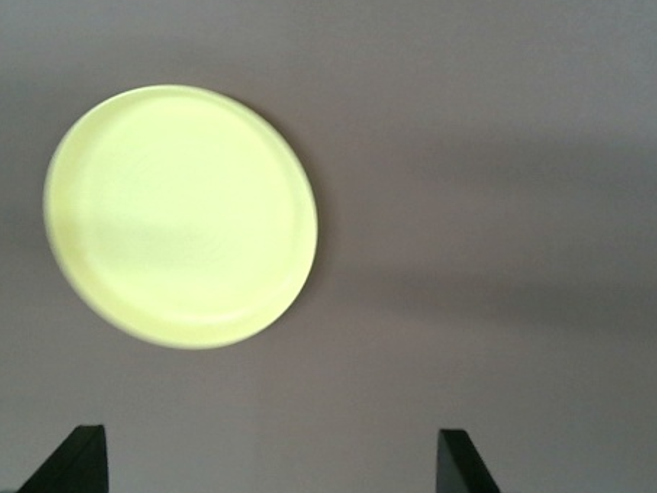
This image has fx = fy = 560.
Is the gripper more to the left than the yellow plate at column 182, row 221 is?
no
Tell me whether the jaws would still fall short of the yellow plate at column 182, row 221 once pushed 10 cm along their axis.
yes
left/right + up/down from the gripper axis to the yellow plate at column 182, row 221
left by 8.0 cm / up by 4.5 cm
